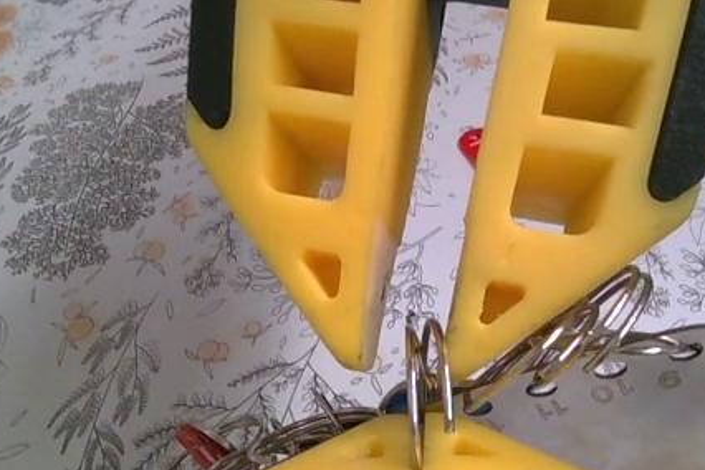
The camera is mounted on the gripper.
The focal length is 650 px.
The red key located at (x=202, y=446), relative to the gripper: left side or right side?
left
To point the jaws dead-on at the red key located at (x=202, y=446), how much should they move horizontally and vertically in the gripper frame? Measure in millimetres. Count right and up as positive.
[-75, -105]
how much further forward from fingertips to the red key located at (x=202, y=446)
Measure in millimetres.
102
